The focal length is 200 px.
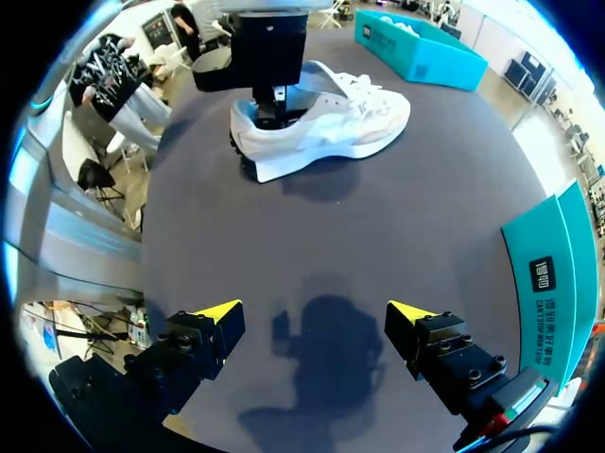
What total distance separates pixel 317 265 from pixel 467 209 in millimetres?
259

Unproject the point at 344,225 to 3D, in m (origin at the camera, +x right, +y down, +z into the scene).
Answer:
(0.037, -0.009, 0.259)

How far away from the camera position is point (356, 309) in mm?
227

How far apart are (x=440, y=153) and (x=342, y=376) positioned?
38.6cm

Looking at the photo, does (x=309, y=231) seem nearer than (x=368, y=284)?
No

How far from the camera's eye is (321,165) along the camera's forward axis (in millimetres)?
288

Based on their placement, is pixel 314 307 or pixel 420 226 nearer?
pixel 314 307

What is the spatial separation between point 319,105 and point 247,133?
91 millimetres

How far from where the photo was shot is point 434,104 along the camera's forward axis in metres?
0.332

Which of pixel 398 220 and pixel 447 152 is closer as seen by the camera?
pixel 398 220

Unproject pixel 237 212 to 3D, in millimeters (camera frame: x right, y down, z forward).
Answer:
(-114, -28, 273)

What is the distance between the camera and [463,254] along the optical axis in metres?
0.236

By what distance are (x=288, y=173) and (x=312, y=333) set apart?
223 mm

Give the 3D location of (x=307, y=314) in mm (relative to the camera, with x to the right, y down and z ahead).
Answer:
(-10, 101, 228)

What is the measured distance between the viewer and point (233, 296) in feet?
0.781

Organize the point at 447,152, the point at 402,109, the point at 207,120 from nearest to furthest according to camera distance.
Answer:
the point at 402,109, the point at 447,152, the point at 207,120

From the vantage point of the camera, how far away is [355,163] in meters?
0.287

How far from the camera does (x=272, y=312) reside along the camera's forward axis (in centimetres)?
23.0

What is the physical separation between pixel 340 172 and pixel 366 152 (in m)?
0.052

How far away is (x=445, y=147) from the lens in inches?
11.52

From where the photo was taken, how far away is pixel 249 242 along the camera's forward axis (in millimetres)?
259

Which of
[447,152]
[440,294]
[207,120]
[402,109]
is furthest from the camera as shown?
[207,120]

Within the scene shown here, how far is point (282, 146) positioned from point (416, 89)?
39.9 cm
